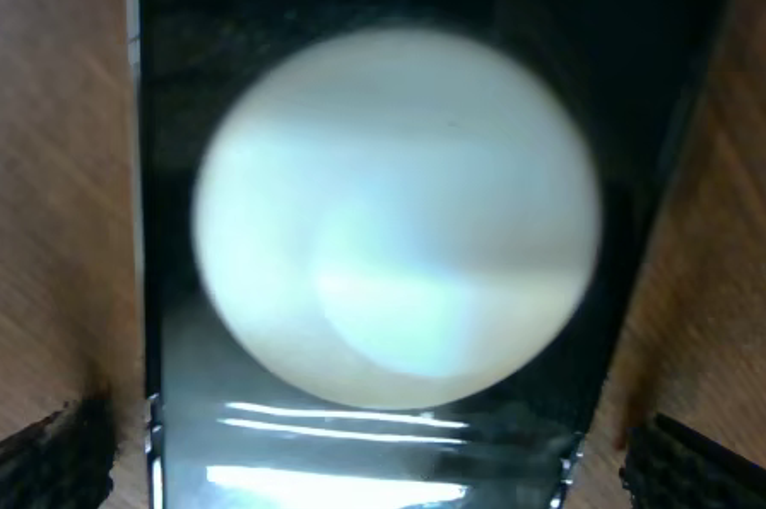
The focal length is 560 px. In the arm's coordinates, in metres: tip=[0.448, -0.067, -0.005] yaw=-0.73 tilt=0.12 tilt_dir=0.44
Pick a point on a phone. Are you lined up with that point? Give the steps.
Phone: at (286, 470)
Going straight down, the gripper lands at: (374, 439)
Gap right in the image ≈ -0.015 m
Gap up in the image ≈ -0.004 m
Image right, in the arm's axes = (cos(yaw), sin(yaw)) = (cos(-0.73), sin(-0.73)) = (0.745, -0.667)
Image up, in the arm's axes = (-sin(yaw), cos(yaw)) = (0.667, 0.745)
Move = gap right * image right + gap up * image up = -0.015 * (0.745, -0.667) + (-0.004) * (0.667, 0.745) = (-0.014, 0.007) m
New position = tip + move = (0.448, -0.067) + (-0.014, 0.007) = (0.434, -0.060) m
Length of the move = sqrt((-0.014)^2 + 0.007^2) = 0.016 m
Lined up (within 0.02 m)? 0.016 < 0.02, so yes
